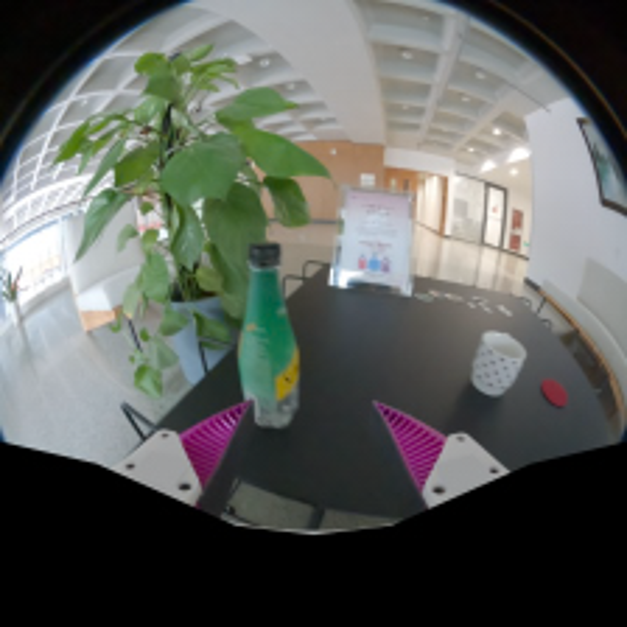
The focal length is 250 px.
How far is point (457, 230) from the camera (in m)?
6.693
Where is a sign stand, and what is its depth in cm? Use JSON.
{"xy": [373, 242], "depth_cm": 71.6}
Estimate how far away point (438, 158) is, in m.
5.930
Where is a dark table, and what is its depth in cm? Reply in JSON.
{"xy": [365, 379], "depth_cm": 36.3}
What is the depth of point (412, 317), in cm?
57.7
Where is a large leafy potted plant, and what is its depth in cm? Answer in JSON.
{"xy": [186, 197], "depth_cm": 35.5}
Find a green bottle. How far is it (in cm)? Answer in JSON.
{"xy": [270, 342], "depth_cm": 22.3}
